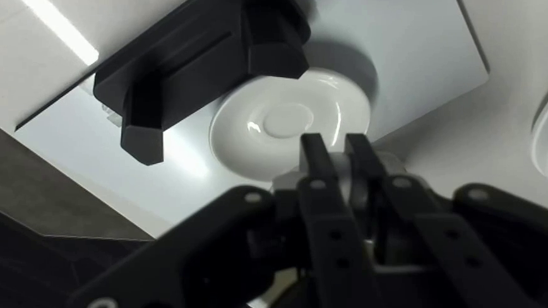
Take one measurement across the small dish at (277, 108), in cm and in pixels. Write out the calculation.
Real span ≈ 11.6 cm
Edges: (212, 151), (359, 87)
Span in the image = √((359 − 212)² + (151 − 87)²) = 160 px
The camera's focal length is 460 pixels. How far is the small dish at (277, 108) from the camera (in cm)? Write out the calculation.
Depth = focal length × real span ÷ span in the image = 460 × 11.6 ÷ 160 = 33.4 cm
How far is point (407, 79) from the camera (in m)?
0.34
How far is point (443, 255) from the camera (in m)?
0.09
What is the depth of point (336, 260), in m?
0.09
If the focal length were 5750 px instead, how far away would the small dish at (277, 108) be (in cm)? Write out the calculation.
Depth = focal length × real span ÷ span in the image = 5750 × 11.6 ÷ 160 = 416.9 cm
